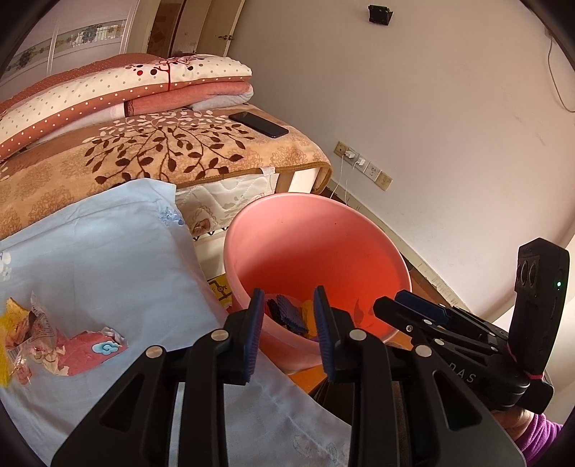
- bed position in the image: column 162, row 147
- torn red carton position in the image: Not found.
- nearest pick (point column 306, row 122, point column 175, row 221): point column 175, row 221
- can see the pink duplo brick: Nope.
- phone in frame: Yep.
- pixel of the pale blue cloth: column 108, row 259
